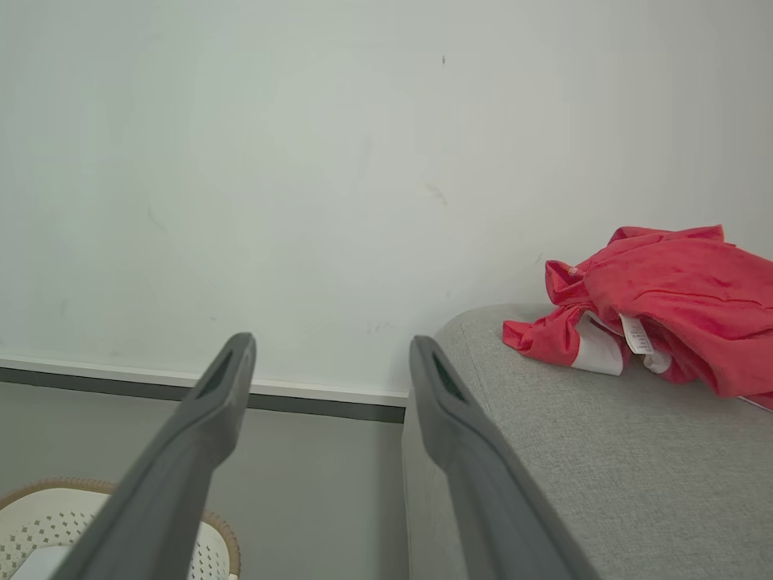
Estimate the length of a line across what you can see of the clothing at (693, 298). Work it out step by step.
True span ≈ 12.5 cm
Edge pixels: (675, 381), (709, 227)
Span in the image = √((709 − 675)² + (381 − 227)²) = 158 px
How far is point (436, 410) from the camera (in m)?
0.08
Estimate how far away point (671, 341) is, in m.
0.29
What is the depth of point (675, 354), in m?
0.30
